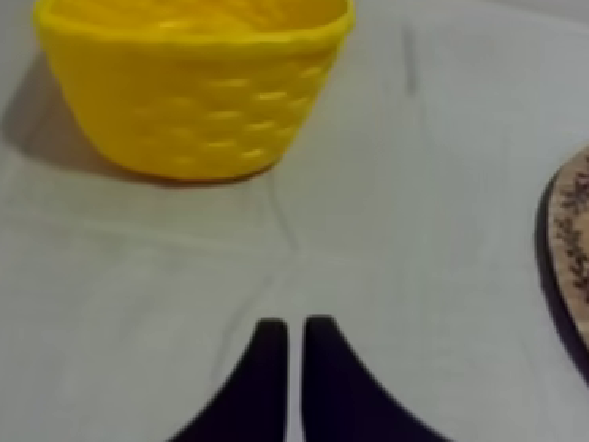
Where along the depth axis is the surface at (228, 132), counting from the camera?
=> 36.1 centimeters from the camera.
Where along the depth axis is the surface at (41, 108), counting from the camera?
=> 44.4 centimeters from the camera.
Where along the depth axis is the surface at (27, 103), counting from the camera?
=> 44.8 centimeters from the camera.
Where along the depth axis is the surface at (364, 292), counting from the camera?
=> 35.5 centimeters from the camera.
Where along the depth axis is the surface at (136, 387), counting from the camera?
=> 29.6 centimeters from the camera.
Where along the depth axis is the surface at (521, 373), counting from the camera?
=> 32.4 centimeters from the camera.
